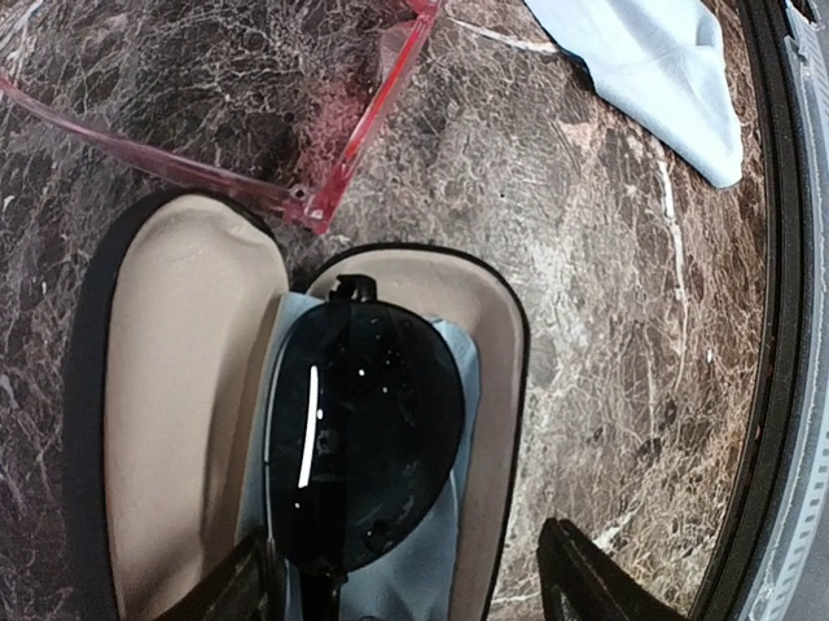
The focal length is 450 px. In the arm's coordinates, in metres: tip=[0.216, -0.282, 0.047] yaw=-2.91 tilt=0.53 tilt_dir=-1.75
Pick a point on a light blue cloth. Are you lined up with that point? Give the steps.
Light blue cloth: at (652, 52)
Spot straight below the gripper: (406, 534)
Gap right in the picture ≈ 0.121 m
Gap up in the picture ≈ 0.174 m
Picture right, in the arm's axes = (cos(yaw), sin(yaw)) = (cos(-2.91), sin(-2.91)) = (-0.973, -0.230)
Picture up, in the arm's axes = (-sin(yaw), cos(yaw)) = (0.230, -0.973)
Move = gap right · picture right + gap up · picture up = 0.121 · (-0.973, -0.230) + 0.174 · (0.230, -0.973) = (-0.078, -0.197) m
New position = tip + move = (0.216, -0.282) + (-0.078, -0.197) = (0.138, -0.479) m
Length of the move = √((-0.078)² + (-0.197)²) = 0.212 m
Lined up (within 0.02 m)? 0.212 ≥ 0.02, so no
